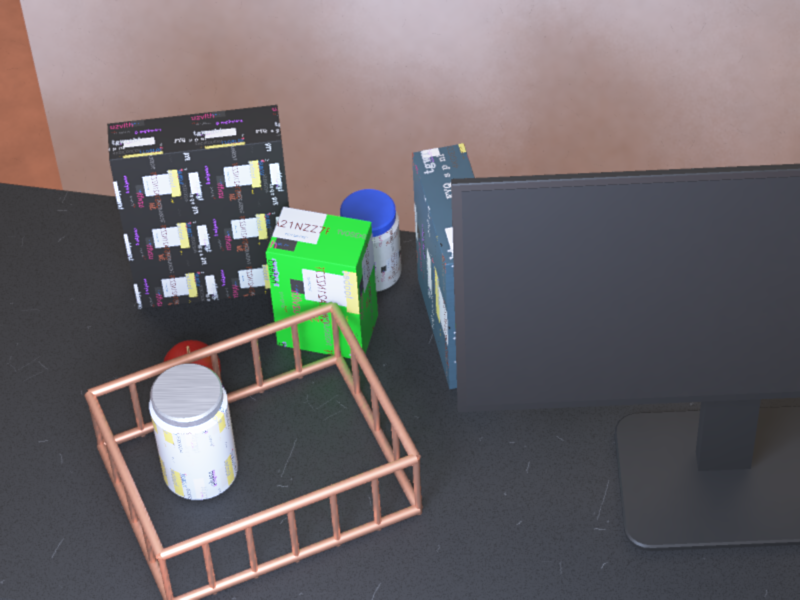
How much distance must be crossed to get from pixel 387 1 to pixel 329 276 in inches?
21.82

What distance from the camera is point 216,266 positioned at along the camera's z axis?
2.563 m

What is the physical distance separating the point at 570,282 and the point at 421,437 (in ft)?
1.253

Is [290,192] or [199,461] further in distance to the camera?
[290,192]

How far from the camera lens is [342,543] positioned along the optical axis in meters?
2.394

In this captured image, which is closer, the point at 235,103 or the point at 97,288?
the point at 97,288

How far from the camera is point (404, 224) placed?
3.203 meters

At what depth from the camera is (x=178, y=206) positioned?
247.8 centimetres

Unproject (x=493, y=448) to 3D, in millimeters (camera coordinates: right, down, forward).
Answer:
(99, 158, 2467)

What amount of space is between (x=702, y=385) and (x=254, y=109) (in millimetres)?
555

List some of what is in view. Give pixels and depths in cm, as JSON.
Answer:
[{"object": "box", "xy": [322, 276], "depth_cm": 244.7}]

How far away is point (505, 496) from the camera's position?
2429 mm

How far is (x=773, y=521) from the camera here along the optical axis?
2.386 meters

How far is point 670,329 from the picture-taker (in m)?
2.222

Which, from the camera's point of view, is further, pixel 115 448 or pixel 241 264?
pixel 241 264

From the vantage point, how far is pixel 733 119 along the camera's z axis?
9.590 ft

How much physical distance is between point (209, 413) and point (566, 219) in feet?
1.505

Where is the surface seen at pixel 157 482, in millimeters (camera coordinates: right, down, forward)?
(-256, 193, 2456)
